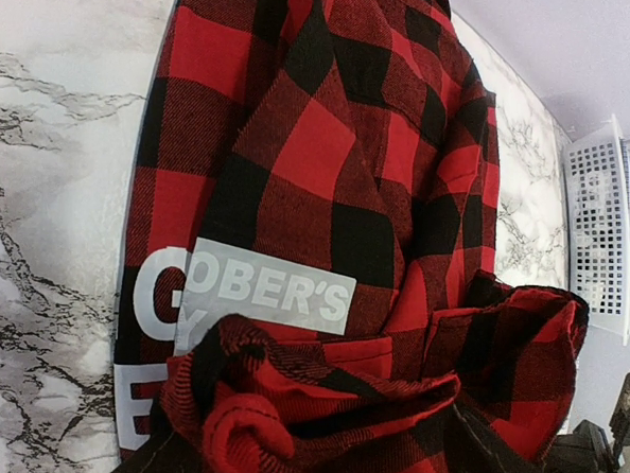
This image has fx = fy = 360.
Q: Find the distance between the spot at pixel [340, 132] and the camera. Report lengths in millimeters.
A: 160 millimeters
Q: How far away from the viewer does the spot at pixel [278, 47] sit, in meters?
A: 0.158 meters
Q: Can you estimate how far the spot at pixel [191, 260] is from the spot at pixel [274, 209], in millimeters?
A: 40 millimeters
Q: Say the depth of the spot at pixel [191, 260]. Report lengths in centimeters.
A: 13.2 centimeters
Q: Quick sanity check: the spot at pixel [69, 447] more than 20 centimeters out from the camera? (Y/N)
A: N
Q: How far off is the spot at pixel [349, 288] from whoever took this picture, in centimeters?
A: 16.6 centimeters
